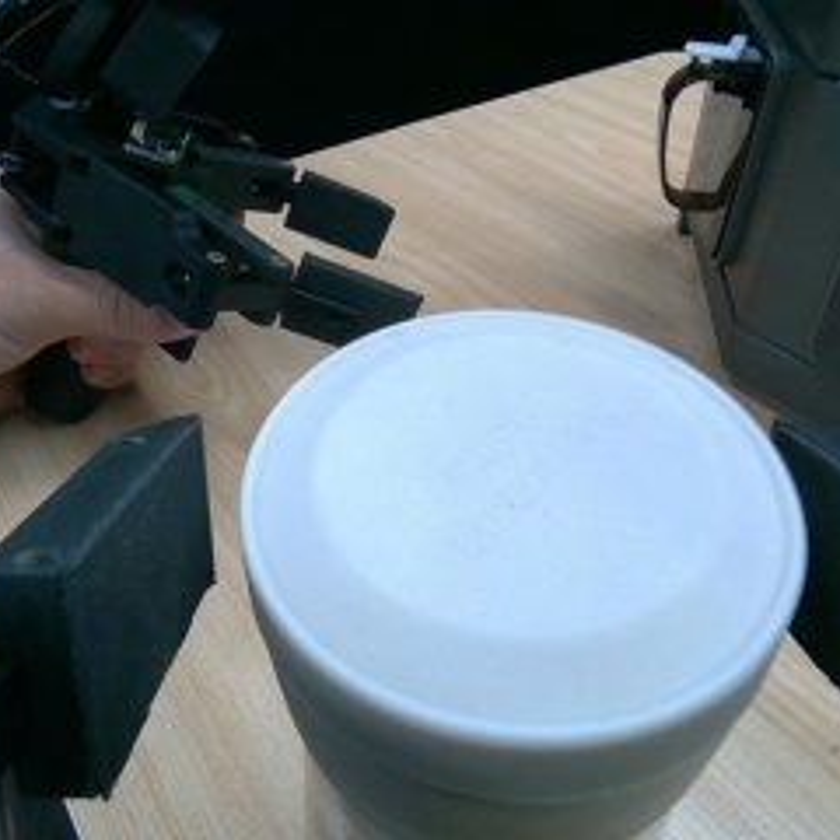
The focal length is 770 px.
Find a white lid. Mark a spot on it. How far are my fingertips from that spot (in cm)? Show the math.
Where the fingertips would meet: pixel (475, 466), depth: about 11.2 cm
White lid: pixel (526, 509), depth: about 5.3 cm
Ahead = object depth - fingertip depth = 5.3 - 11.2 = -5.9 cm
Right of the fingertips: about -0.1 cm
Down from the fingertips: about 0.0 cm
Straight-line distance = sqrt(ahead^2 + right^2 + down^2) = sqrt((-5.9)^2 + (-0.1)^2 + 0.0^2) = 5.9 cm
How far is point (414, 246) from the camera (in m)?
0.347
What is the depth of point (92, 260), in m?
0.197
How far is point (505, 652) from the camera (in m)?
0.054
